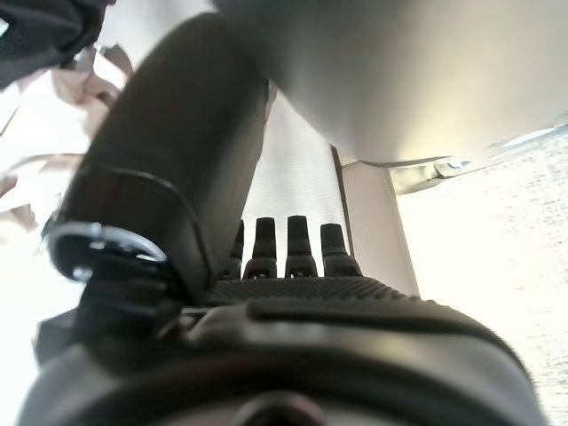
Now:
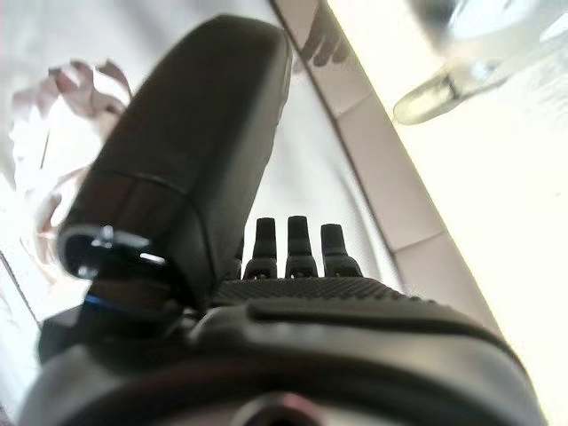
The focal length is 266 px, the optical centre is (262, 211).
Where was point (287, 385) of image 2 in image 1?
on the gripper
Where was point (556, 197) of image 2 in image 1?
[539, 306]
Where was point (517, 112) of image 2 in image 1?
[524, 211]
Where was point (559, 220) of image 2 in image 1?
[535, 329]
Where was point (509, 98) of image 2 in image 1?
[520, 195]
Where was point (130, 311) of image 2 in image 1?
on the gripper
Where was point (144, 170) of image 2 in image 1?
on the gripper
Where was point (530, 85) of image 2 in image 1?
[543, 189]
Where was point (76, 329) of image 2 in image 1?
on the gripper
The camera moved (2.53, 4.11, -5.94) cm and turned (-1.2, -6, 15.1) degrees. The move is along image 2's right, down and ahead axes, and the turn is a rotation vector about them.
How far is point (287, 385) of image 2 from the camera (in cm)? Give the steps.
Match in image 1: it moves with the camera, so can't triangulate
Depth: about 4.6 cm
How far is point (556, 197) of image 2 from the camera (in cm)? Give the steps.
Match in image 1: (539, 306)
Lens distortion: small
Without the rotation = (539, 306) rotated by (1.2, 6, -15.1) degrees = (620, 223)
Disparity in x = 620 - 556 = 64 px
Pixels from centre = 620 - 262 = 358 px
Depth = (focal length * move right - pixels from centre * move ahead) / disparity = (266 * 2.53 - 358 * (-5.94)) / 64 = (672.98 - (-2126.52)) / 64 = 2799.5 / 64 = 43.7 cm
